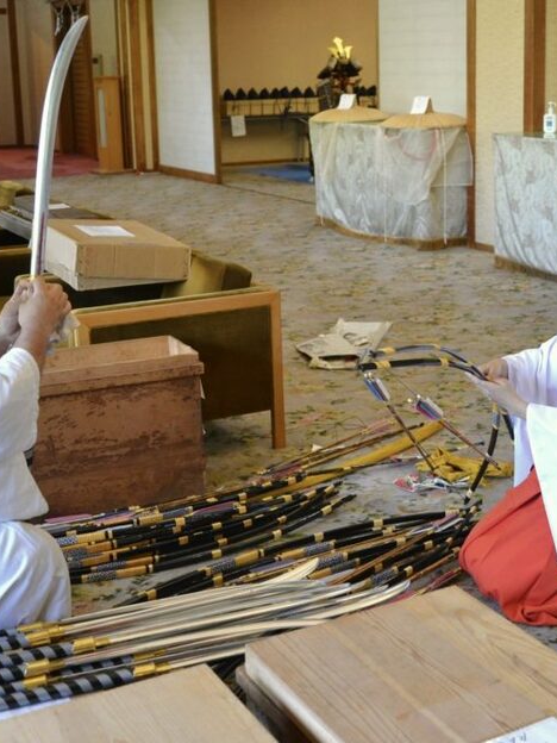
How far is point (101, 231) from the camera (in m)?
4.727
